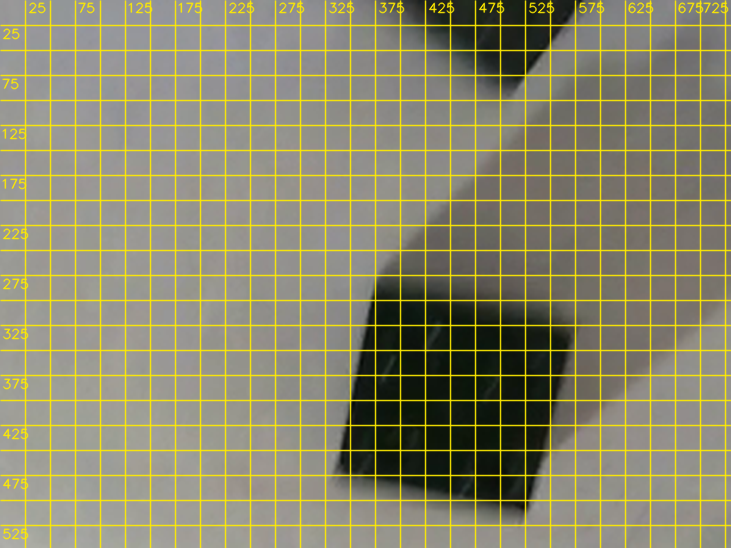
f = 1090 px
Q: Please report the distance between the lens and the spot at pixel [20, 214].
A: 0.186 meters
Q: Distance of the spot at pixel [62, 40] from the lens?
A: 0.182 meters
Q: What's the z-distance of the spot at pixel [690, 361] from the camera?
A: 0.185 meters
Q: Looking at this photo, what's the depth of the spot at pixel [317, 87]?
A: 0.182 meters
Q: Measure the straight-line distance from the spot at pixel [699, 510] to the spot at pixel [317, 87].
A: 0.098 meters
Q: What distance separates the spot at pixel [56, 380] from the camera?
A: 0.189 meters
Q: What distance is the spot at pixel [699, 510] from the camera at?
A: 0.188 meters
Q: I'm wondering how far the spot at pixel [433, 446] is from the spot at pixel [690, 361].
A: 0.050 meters
